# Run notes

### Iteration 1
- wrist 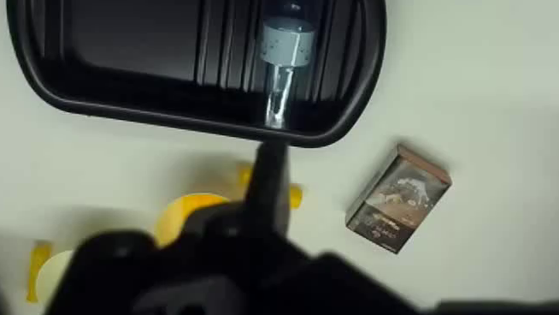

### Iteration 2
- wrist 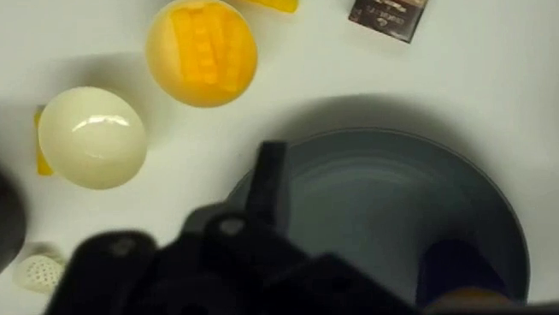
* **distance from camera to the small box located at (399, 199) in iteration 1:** 48 cm.
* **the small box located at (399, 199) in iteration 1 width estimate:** 5 cm.
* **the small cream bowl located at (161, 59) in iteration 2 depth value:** 44 cm.
